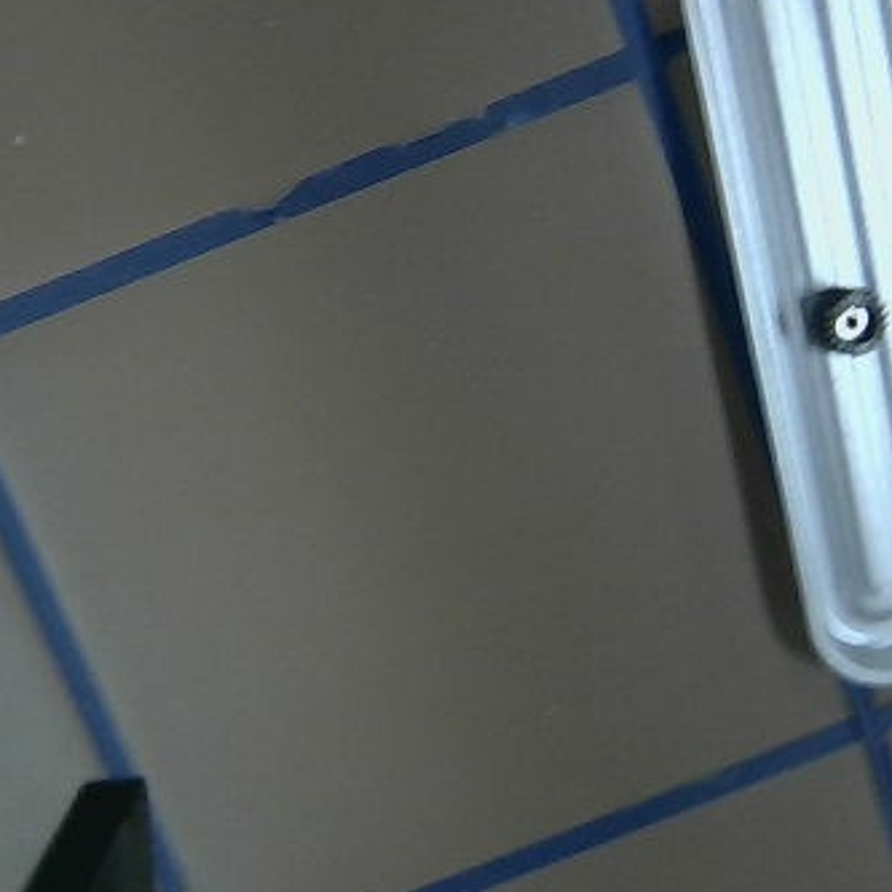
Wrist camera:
Input: The distance from the gripper fingertips to the small black toothed gear at (847, 317) is what in centimeters? Just the number.
Output: 27.5
